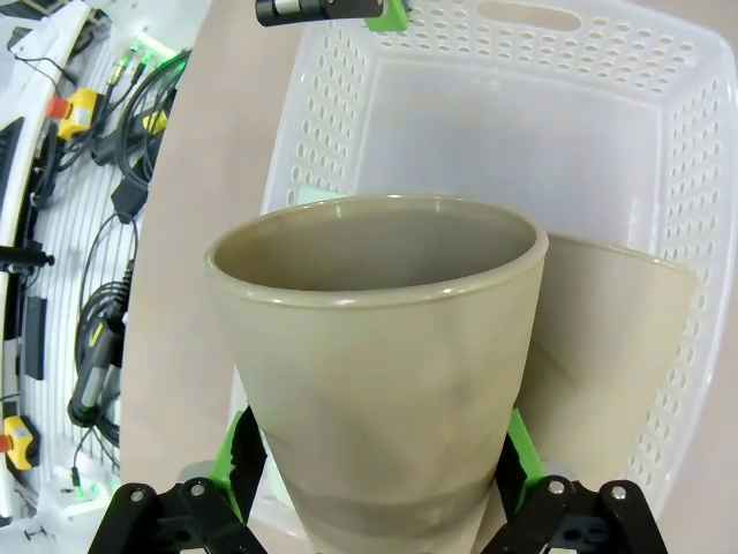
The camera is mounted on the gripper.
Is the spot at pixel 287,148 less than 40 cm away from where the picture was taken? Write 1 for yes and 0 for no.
1
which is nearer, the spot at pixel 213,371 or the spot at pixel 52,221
the spot at pixel 213,371
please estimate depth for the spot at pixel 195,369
Roughly 30.4 cm from the viewpoint.
